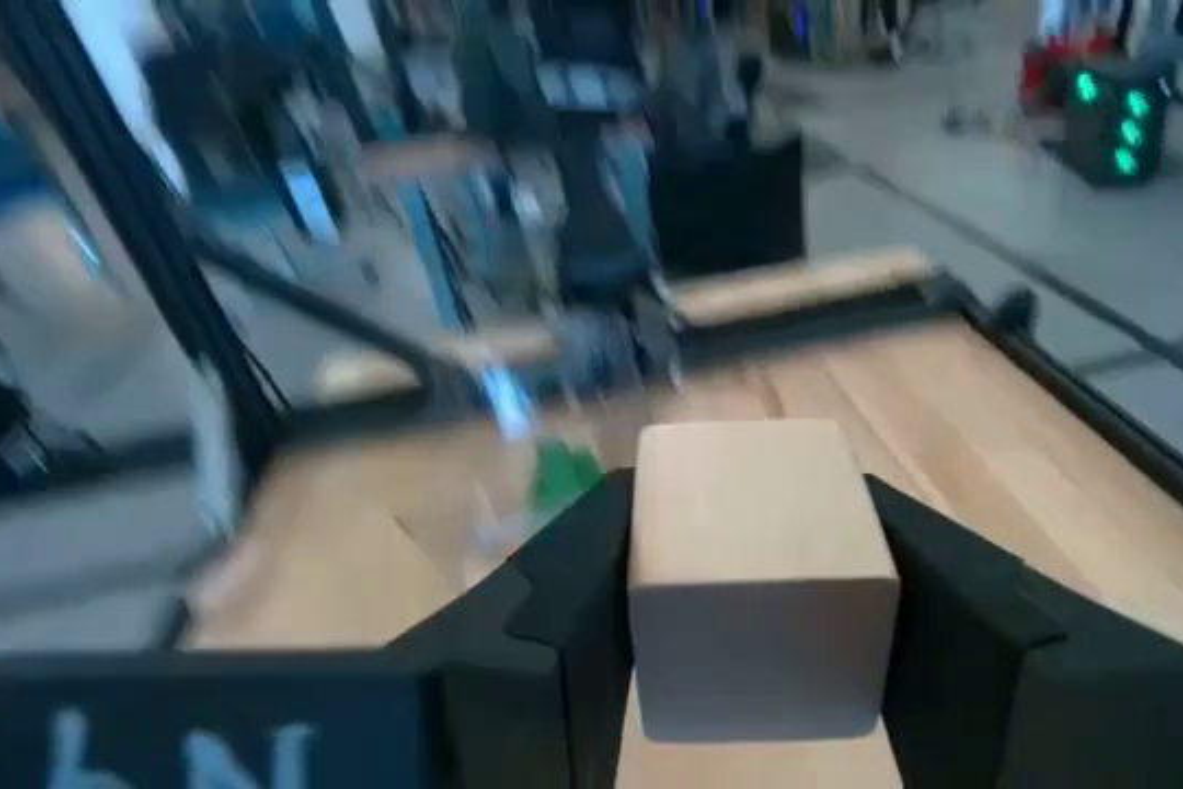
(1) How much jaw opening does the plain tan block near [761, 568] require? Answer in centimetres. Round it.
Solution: Looks like 3 cm.
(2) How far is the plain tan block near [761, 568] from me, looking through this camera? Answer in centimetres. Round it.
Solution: Roughly 8 cm.
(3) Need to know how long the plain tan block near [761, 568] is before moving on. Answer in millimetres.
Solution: Approximately 42 mm.
